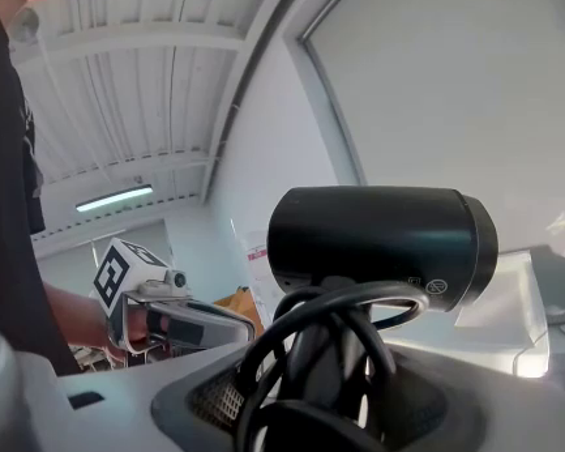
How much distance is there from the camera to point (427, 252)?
8.5cm

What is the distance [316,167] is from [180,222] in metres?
3.654

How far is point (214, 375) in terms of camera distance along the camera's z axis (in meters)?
0.067

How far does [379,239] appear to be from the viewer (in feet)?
0.308

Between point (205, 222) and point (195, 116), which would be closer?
point (195, 116)

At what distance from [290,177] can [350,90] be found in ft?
2.271

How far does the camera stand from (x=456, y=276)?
3.14 inches

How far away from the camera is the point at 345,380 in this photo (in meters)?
0.070

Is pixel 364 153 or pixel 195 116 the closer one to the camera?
pixel 364 153

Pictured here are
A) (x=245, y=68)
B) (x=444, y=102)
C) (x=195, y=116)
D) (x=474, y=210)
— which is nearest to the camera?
(x=474, y=210)

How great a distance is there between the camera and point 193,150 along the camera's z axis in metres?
2.773

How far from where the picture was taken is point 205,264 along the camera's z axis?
3.928 m

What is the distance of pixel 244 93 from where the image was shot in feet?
5.934

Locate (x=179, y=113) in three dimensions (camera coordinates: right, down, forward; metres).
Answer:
(-1.178, -1.253, 2.002)

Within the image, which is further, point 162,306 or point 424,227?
point 162,306

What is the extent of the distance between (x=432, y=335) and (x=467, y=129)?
2.571ft

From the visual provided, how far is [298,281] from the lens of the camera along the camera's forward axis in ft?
0.364

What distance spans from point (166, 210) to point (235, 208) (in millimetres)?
2187

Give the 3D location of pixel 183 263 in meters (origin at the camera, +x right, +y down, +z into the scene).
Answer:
(-2.006, 0.714, 3.818)

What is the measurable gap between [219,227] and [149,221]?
1.554 m

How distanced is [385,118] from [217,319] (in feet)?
3.581

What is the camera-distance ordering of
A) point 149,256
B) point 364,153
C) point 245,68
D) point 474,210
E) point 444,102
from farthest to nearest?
1. point 245,68
2. point 364,153
3. point 444,102
4. point 149,256
5. point 474,210

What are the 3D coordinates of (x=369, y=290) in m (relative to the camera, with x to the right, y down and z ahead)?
(0.038, 0.029, 0.078)
